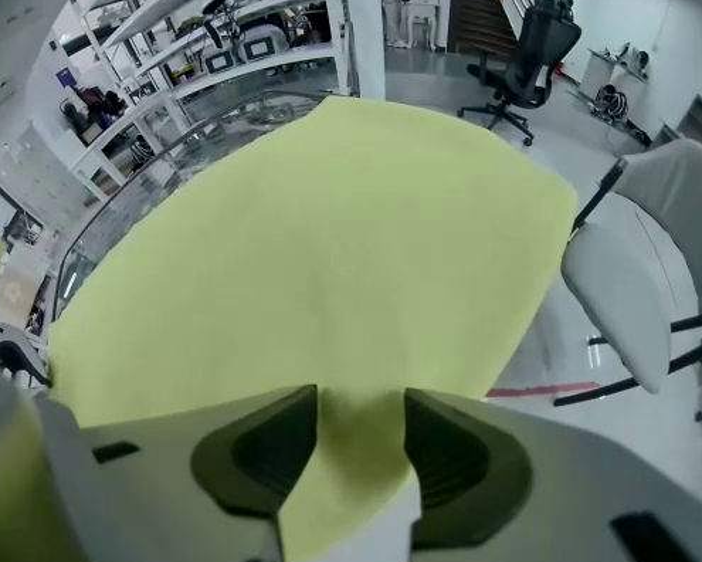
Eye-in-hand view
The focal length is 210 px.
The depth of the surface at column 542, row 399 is 1.8 ft.
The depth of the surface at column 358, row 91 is 5.1 ft.
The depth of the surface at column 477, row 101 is 4.9 ft.
